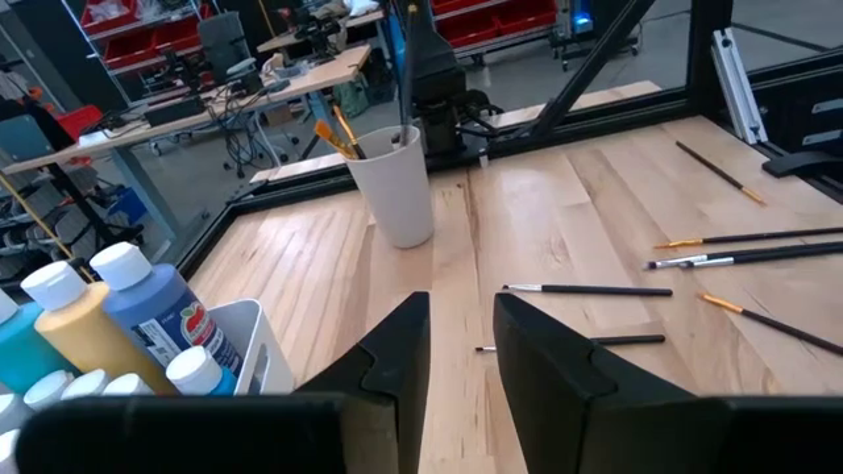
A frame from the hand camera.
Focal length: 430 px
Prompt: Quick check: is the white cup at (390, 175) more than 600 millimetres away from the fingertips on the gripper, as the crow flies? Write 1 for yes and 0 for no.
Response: 0

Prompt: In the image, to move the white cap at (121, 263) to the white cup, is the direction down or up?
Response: up

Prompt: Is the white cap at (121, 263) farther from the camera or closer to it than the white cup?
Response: closer

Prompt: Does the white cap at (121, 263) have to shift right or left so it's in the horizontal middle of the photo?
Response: right

